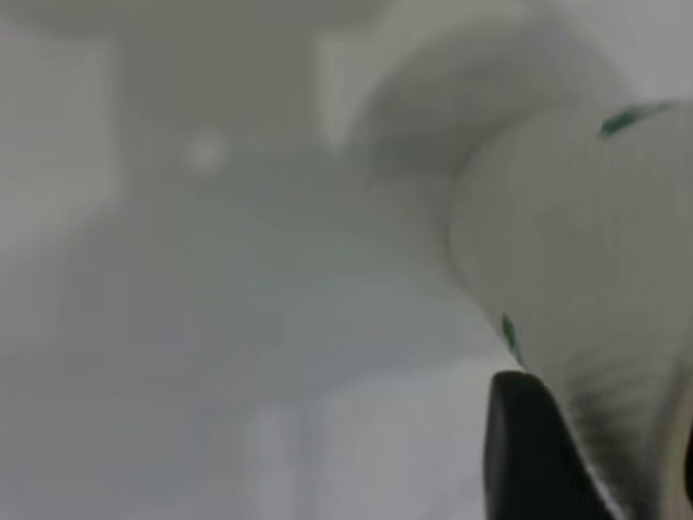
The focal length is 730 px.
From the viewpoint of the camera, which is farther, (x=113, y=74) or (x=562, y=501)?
(x=113, y=74)

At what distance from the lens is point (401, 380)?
237mm

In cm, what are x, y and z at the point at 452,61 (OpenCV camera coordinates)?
(3.0, -5.7, 21.0)

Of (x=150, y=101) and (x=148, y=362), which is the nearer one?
(x=150, y=101)

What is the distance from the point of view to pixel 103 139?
0.195 meters

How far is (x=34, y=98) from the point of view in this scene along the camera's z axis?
18.8 cm

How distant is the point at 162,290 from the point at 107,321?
0.018m

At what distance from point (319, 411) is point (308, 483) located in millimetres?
26

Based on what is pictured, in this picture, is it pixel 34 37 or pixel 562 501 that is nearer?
pixel 562 501

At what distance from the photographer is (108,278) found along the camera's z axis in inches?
8.11

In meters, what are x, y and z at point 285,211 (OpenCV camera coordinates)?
(-0.018, -0.014, 0.212)

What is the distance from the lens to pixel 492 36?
21.0 centimetres

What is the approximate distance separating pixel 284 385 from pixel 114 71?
4.08 inches

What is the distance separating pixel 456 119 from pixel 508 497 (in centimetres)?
14.5

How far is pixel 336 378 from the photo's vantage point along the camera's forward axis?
0.758 ft

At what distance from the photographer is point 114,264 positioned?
0.673 ft

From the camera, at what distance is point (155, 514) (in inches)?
9.07

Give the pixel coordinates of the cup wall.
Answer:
(597, 240)
